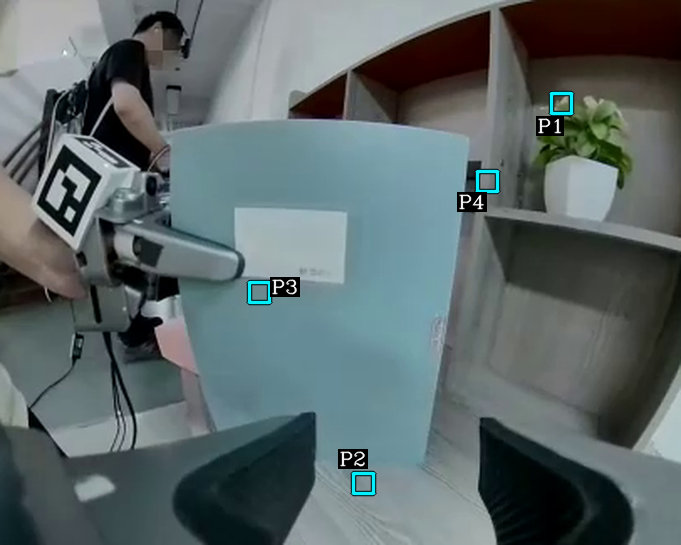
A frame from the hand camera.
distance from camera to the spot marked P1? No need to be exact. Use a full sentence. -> The z-distance from the camera to the spot marked P1 is 18 centimetres.
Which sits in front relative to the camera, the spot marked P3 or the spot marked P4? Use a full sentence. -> In this photo, of the spot marked P3 and the spot marked P4, the one closer to the camera is the spot marked P3.
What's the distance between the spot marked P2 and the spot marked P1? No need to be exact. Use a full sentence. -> The spot marked P2 and the spot marked P1 sit about 45 centimetres from each other.
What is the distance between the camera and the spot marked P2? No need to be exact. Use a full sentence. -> The camera is separated from the spot marked P2 by 21 centimetres.
